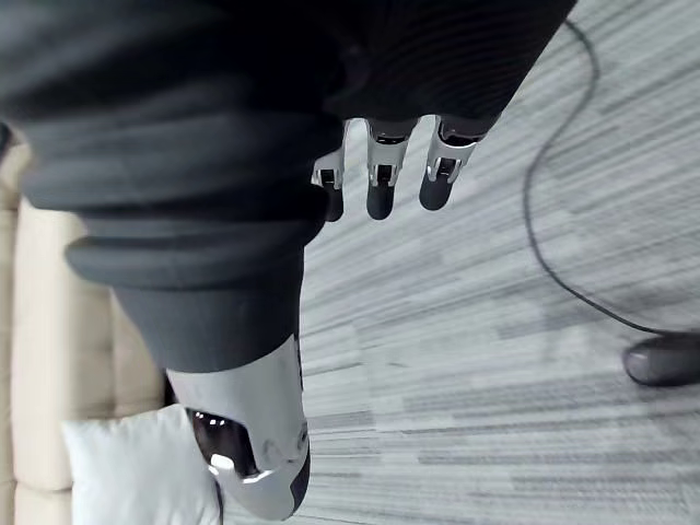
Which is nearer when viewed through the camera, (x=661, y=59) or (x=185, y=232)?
(x=185, y=232)

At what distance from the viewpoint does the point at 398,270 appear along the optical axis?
0.761 m

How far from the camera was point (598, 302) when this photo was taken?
0.521 m

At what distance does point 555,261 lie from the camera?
564 millimetres

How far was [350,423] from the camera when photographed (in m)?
0.804

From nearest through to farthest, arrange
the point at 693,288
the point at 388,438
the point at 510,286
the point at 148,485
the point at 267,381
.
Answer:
the point at 267,381 → the point at 693,288 → the point at 510,286 → the point at 388,438 → the point at 148,485

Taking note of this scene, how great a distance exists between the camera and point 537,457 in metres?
0.551

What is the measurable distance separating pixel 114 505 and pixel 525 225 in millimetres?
1258

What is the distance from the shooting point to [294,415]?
0.081m

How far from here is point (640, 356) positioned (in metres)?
0.484

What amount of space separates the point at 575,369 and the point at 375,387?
0.397 metres

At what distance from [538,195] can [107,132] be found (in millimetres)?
681

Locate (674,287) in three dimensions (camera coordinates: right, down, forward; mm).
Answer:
(477, 17, 466)

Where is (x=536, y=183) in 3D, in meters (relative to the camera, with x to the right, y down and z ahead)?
(0.351, -0.166, 0.594)

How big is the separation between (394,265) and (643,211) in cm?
43.9

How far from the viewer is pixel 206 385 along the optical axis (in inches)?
2.60

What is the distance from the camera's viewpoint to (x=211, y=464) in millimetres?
80

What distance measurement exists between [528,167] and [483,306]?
268 mm

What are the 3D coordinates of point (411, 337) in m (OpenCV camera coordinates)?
(0.154, 0.137, 0.723)

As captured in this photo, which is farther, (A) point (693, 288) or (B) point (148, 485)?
(B) point (148, 485)

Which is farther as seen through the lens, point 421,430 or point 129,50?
point 421,430

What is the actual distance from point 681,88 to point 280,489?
740 millimetres

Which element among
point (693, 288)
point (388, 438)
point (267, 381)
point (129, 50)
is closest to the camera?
point (129, 50)
